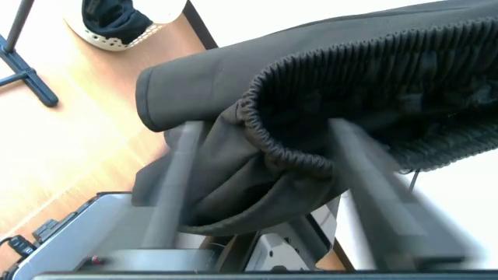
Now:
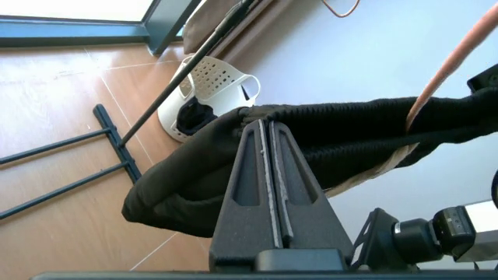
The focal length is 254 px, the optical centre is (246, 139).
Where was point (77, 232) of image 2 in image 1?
out of view
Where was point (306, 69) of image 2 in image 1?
out of view
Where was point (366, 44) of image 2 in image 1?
out of view
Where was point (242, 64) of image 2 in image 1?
out of view
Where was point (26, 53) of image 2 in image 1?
out of view
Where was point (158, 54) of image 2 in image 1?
out of view
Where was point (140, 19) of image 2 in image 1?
out of view
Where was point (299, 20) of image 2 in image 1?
out of view
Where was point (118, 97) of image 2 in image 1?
out of view
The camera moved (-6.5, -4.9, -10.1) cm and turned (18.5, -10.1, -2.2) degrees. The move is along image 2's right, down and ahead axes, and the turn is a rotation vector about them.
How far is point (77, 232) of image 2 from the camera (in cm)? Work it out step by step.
In image 1: out of view, so can't triangulate
Depth by eye ~ 90.3 cm
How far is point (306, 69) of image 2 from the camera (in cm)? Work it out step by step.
In image 1: out of view, so can't triangulate
Depth by eye ~ 149.2 cm
